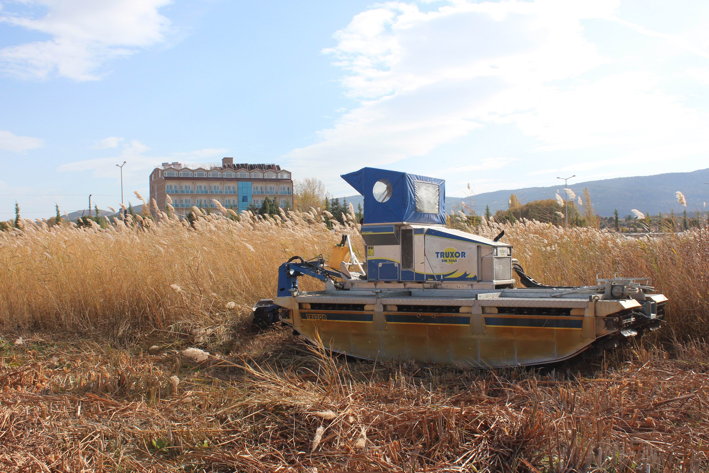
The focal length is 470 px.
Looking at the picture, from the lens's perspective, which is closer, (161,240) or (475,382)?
(475,382)

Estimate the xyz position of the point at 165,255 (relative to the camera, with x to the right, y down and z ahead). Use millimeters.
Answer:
(-3466, 352, 8609)

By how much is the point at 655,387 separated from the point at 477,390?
162 cm

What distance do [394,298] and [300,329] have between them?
1.55m

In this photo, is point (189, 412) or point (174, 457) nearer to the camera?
point (174, 457)

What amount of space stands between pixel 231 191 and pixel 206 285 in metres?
70.3

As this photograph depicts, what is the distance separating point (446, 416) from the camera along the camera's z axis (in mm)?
3514

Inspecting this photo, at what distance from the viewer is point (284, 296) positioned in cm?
668

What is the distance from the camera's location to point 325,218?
12703 mm

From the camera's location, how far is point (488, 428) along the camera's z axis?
3.49m

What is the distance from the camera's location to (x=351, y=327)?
6160 mm

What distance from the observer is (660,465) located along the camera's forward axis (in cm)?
292

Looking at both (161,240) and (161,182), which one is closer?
(161,240)

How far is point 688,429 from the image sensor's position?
3.51m

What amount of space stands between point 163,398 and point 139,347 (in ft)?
8.41

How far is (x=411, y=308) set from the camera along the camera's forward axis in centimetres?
579

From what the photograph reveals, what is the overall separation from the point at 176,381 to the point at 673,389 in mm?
4775

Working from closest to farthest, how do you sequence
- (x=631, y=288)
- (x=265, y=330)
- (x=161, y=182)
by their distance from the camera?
(x=631, y=288), (x=265, y=330), (x=161, y=182)

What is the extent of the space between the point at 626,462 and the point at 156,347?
5.90 meters

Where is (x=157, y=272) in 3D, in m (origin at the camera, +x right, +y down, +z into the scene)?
(-3.36, 0.61, 8.01)

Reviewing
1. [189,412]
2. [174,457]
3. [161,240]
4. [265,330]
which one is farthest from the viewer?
[161,240]

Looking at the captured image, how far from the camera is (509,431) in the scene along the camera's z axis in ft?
11.1

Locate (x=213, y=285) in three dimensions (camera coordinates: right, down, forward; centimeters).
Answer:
(-250, 86, 831)
